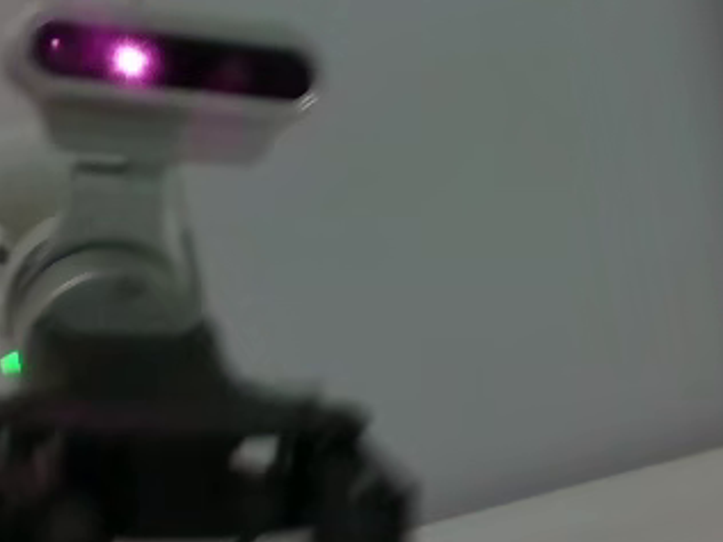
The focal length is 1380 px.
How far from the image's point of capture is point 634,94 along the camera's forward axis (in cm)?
86.5

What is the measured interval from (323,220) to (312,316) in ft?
0.194

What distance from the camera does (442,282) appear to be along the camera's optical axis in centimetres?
86.1

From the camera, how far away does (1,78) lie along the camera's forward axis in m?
0.791

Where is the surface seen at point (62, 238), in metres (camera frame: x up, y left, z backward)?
(0.011, 0.099, -0.469)

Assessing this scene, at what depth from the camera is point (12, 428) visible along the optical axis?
39.1 cm

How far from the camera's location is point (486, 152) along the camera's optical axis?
0.854m

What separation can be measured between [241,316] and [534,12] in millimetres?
259

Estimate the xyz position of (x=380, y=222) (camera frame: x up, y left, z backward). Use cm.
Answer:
(2.9, -1.2, -84.8)

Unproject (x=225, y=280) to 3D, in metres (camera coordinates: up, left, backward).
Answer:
(-0.005, 0.081, -0.835)

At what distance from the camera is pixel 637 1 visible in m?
0.856

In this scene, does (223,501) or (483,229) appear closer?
(223,501)

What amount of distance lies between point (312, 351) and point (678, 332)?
239mm

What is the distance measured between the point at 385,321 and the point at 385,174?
0.298ft

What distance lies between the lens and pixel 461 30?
84.0 centimetres

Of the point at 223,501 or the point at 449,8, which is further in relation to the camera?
the point at 449,8

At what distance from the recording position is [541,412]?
886 mm

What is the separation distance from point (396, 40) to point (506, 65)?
71 millimetres

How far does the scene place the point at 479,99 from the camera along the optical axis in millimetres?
848

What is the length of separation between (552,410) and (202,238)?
249mm
